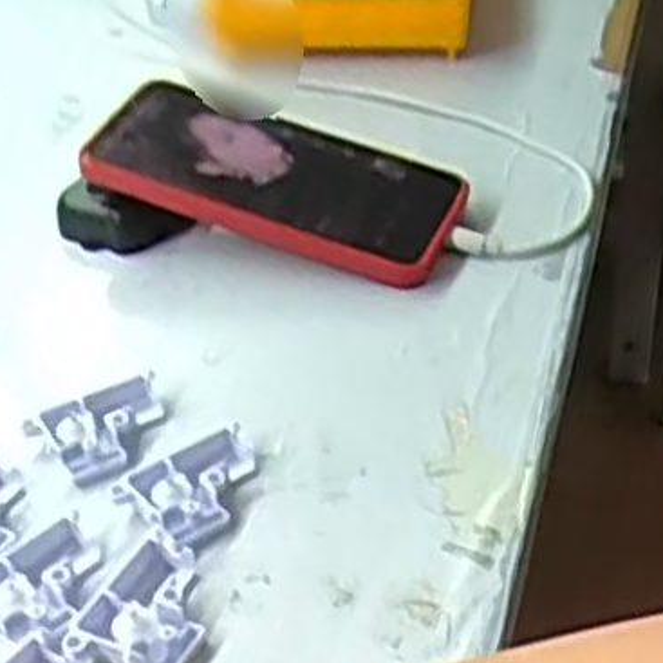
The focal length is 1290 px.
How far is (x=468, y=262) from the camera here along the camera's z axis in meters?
0.552

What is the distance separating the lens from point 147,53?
75.4 centimetres

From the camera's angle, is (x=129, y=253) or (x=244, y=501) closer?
(x=244, y=501)

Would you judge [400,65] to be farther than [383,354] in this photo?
Yes

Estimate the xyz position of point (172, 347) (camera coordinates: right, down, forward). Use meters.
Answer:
(-0.065, 0.007, 0.528)

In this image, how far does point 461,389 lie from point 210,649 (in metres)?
0.148

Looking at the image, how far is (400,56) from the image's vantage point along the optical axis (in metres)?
0.703

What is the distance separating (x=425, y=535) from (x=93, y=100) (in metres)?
0.376

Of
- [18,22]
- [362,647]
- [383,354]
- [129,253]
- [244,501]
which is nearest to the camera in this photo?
[362,647]

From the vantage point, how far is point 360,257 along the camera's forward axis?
0.544 metres

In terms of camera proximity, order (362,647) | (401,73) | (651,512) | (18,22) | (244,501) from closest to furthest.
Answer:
1. (362,647)
2. (244,501)
3. (401,73)
4. (18,22)
5. (651,512)

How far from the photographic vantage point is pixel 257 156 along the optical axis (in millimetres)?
582

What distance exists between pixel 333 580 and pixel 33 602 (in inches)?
3.75

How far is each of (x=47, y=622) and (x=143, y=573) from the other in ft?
0.109

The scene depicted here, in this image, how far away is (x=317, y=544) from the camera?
427 millimetres

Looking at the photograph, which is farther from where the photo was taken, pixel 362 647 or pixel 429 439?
pixel 429 439

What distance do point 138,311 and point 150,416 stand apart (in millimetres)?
82

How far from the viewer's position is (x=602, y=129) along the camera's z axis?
0.632 meters

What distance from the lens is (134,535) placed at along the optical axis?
0.428 m

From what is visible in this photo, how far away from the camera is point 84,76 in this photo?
0.728 meters

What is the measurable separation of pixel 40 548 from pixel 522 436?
0.175 metres

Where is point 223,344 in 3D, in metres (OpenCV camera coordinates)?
(-0.044, 0.005, 0.523)

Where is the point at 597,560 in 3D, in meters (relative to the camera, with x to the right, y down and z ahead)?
(0.324, 0.280, 1.556)
